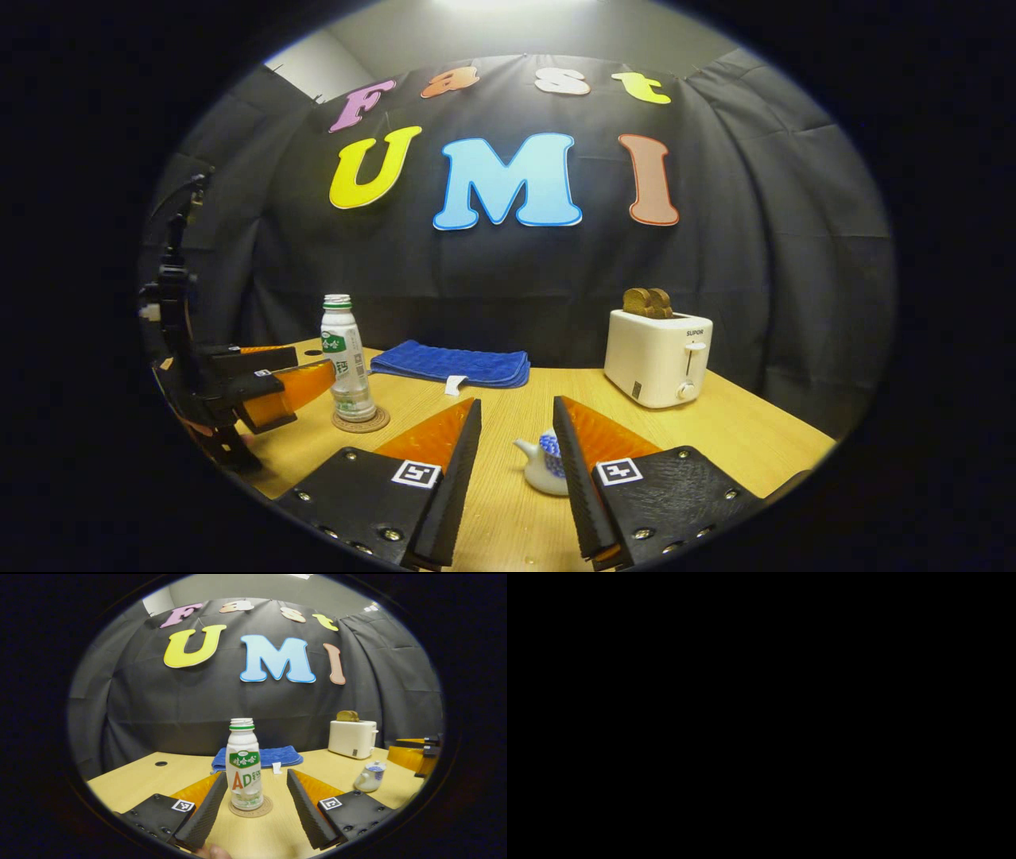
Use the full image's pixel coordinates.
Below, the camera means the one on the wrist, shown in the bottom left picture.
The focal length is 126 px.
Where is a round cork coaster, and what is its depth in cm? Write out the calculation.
Location: (251, 809)
Opposite edges: (225, 765), (261, 763)
Apparent span = √((261 - 225)² + (765 - 763)²) = 36 px
Physical span ≈ 5.3 cm
Depth = focal length · physical span / apparent span = 126 · 5.3 / 36 = 18.5 cm
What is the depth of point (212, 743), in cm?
57.7
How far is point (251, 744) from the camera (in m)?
0.18
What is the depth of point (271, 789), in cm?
27.2
